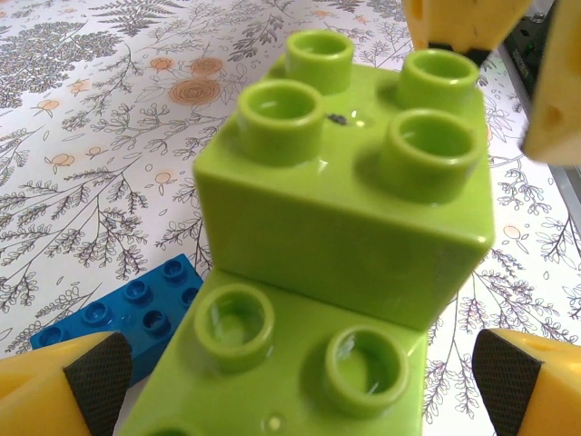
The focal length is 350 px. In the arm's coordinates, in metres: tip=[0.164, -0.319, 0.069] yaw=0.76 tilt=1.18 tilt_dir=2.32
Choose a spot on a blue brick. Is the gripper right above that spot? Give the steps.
Blue brick: at (146, 309)
Where the gripper would land: (300, 348)
Gap right in the picture ≈ -0.059 m
Gap up in the picture ≈ 0.029 m
Picture right, in the arm's axes = (cos(yaw), sin(yaw)) = (cos(0.76), sin(0.76)) = (0.725, 0.689)
Picture up, in the arm's axes = (-sin(yaw), cos(yaw)) = (-0.689, 0.725)
Move = gap right * picture right + gap up * picture up = -0.059 * (0.725, 0.689) + 0.029 * (-0.689, 0.725) = (-0.063, -0.020) m
Target = tip + move = (0.164, -0.319) + (-0.063, -0.020) = (0.101, -0.339) m
Distance to move = sqrt((-0.063)^2 + (-0.020)^2) = 0.066 m
Lined up (within 0.02 m)? 0.066 >= 0.02, so no
